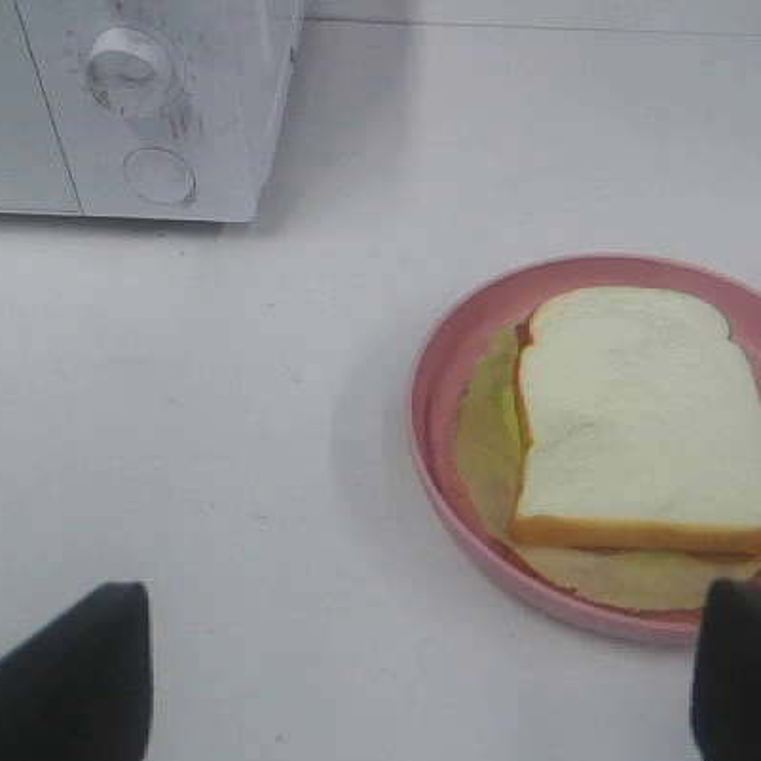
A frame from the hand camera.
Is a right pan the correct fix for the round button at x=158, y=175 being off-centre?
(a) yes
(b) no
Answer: b
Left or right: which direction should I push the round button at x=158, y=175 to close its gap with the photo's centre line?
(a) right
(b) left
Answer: a
